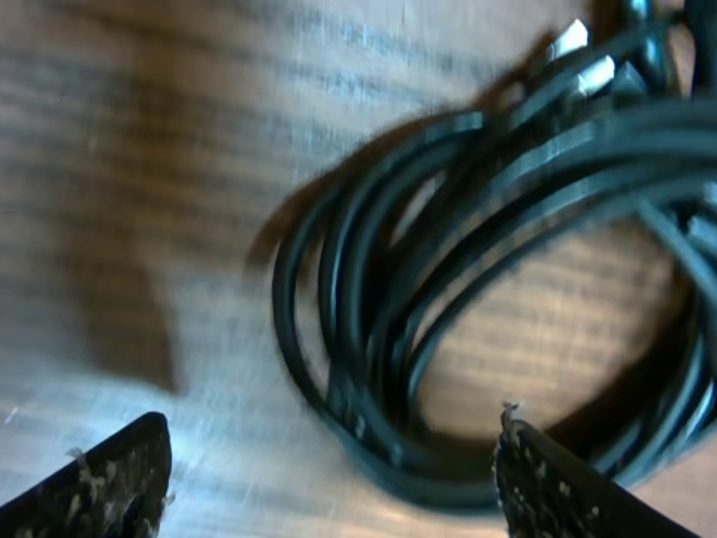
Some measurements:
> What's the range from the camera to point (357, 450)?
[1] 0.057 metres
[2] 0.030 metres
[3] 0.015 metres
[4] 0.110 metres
[4] 0.110 metres
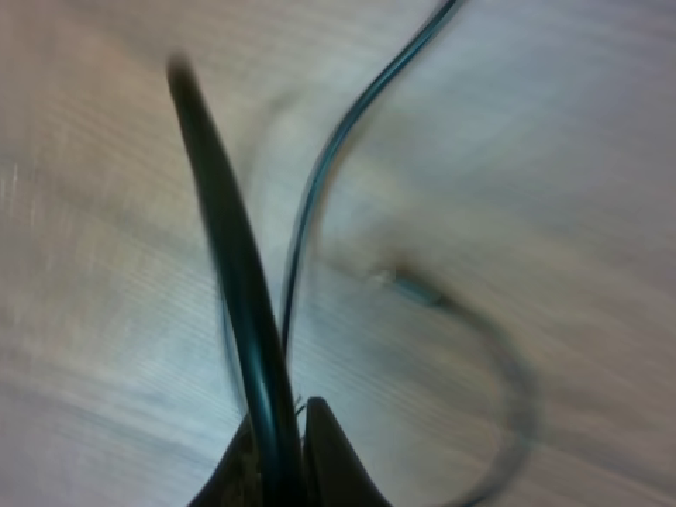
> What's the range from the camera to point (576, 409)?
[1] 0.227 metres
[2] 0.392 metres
[1] 0.227 metres
